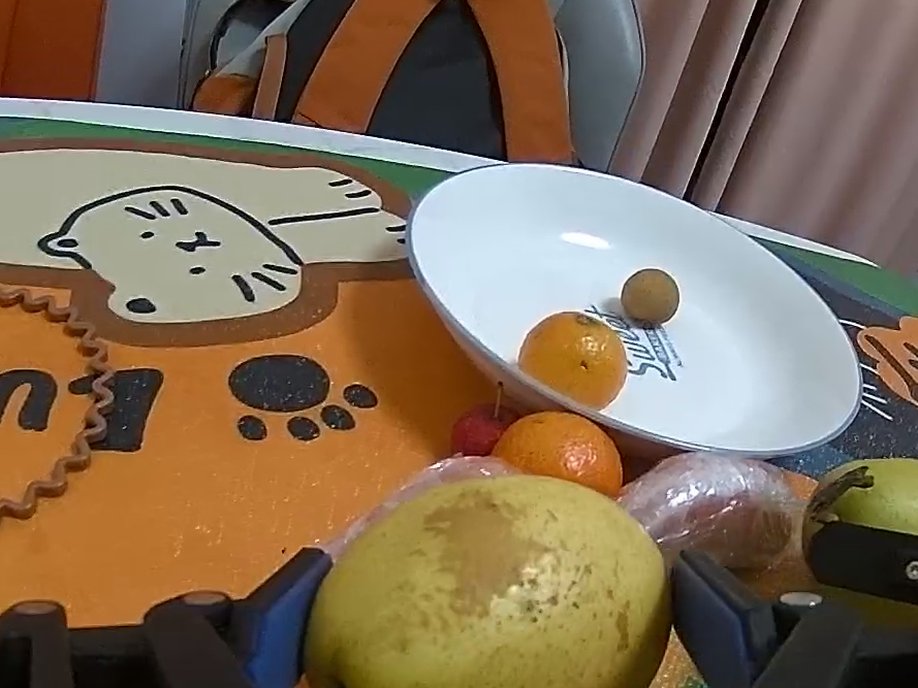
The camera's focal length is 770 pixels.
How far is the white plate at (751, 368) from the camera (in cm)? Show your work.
Physical size ≈ 19.7 cm
Opposite edges: (409, 226), (857, 403)
Apparent size = √((857 − 409)² + (403 − 226)²) = 482 px
Distance from the camera = focal length × physical size ÷ apparent size = 770 × 19.7 ÷ 482 = 31.5 cm
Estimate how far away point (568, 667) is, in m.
0.108
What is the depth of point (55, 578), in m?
0.184
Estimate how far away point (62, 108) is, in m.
0.398
